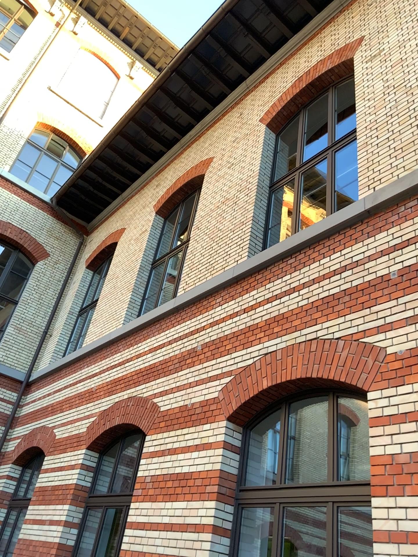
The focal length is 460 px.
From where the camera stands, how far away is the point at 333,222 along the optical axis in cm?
495

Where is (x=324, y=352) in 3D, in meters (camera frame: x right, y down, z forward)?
(1.08, 0.74, 4.30)

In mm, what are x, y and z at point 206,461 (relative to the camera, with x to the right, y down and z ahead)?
(-15, 1968, 4828)

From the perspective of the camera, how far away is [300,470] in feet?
14.1

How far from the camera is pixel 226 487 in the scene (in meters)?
4.52

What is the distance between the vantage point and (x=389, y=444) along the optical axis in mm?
3346

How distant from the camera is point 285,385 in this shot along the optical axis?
4.55m

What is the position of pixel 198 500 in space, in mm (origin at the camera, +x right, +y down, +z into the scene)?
(-105, 2367, 4809)

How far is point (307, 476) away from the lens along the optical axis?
4.22m

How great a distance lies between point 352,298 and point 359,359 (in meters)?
0.65

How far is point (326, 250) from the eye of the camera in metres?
4.93

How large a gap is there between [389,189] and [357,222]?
49 centimetres

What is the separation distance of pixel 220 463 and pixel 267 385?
92cm

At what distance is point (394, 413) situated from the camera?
3.41 m

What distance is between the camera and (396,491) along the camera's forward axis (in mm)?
3127
